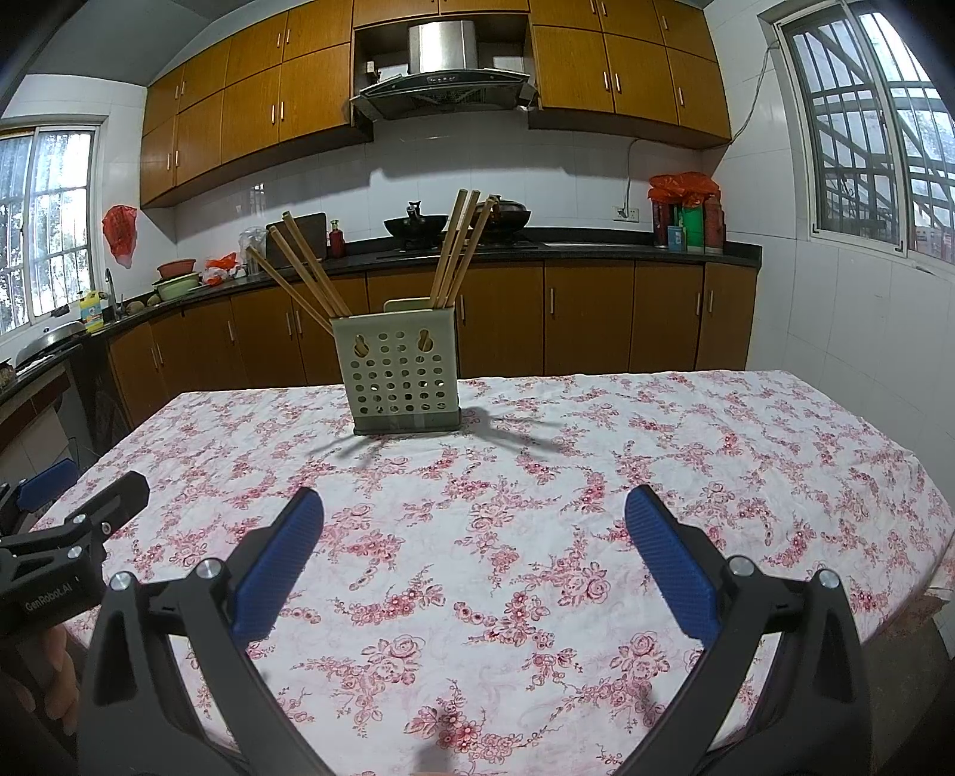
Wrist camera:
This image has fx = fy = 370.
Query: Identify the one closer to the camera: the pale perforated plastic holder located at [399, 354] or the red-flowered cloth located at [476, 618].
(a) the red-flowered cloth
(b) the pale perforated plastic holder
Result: (a) the red-flowered cloth
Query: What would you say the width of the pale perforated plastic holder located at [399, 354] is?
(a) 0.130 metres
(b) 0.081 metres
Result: (a) 0.130 metres
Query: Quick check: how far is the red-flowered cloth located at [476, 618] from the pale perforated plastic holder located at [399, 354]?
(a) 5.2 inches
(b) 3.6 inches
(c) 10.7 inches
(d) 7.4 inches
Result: (c) 10.7 inches
